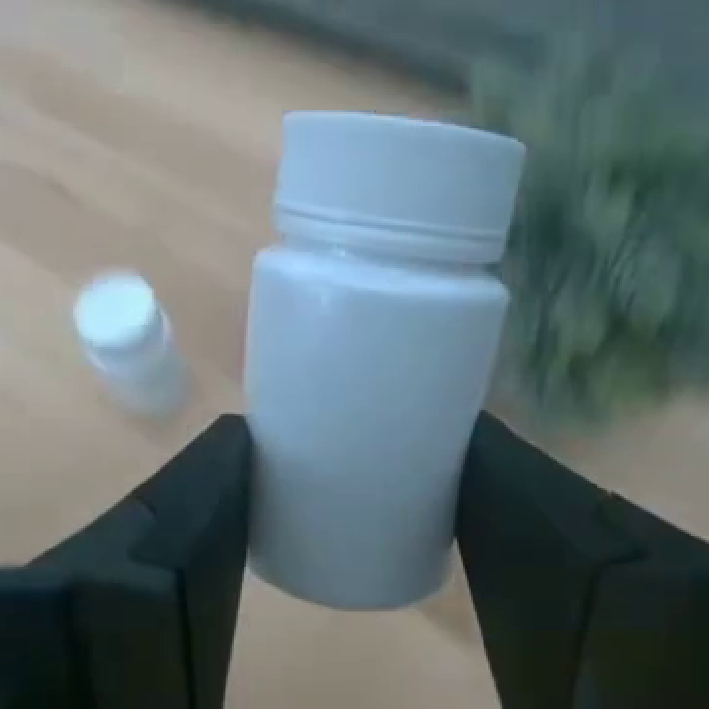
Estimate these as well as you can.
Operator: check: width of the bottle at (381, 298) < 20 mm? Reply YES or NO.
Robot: NO.
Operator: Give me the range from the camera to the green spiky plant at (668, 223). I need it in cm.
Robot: Somewhere near 20.1 cm.
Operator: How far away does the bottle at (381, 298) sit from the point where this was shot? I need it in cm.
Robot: Depth: 8.0 cm.
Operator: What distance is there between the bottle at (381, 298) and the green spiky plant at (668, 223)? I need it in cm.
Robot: Somewhere around 16.8 cm.
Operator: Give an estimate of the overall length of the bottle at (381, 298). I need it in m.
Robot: Somewhere around 0.068 m.
